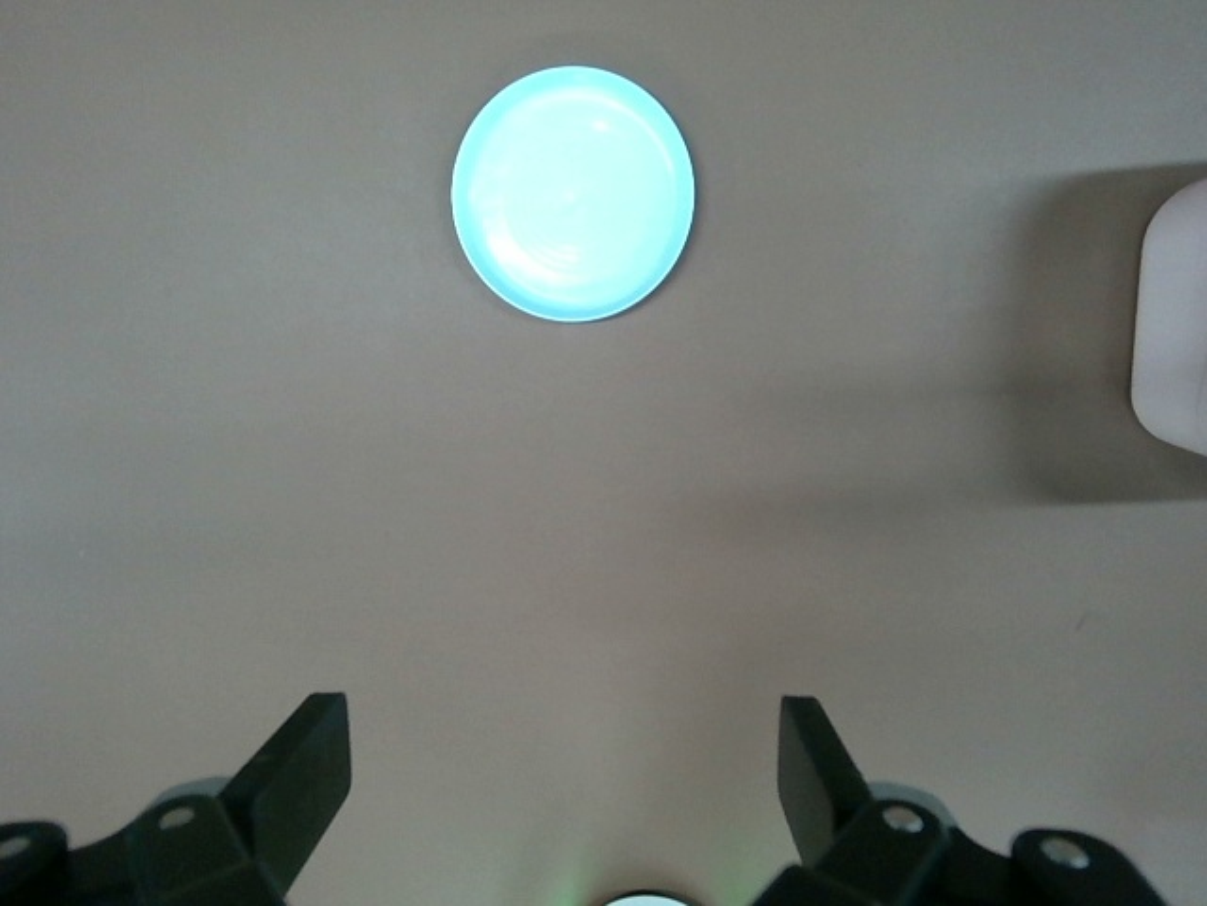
<question>how wide would u say the light blue plate at [572, 170] is
No need to be exact. Reply in plain English.</question>
<answer>About 18 cm across.</answer>
<question>Distance of the light blue plate at [572, 170] from the lens? No need to be exact. Reply in plain English.</question>
<answer>56 cm from the camera.</answer>
